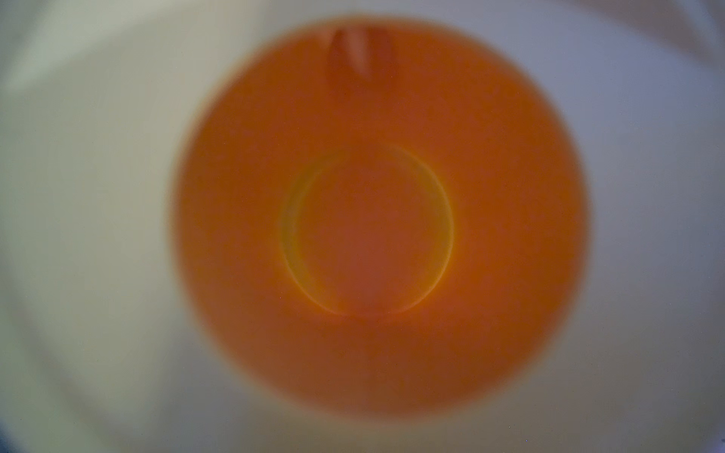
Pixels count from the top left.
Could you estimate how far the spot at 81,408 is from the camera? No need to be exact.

5 centimetres

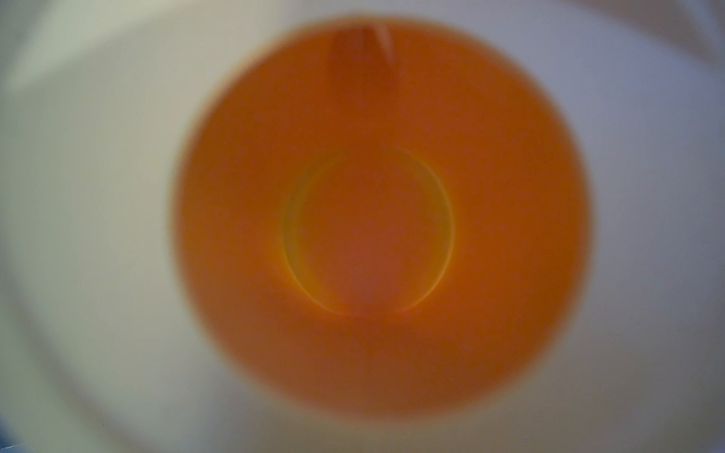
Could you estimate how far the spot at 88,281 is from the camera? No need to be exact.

6 centimetres

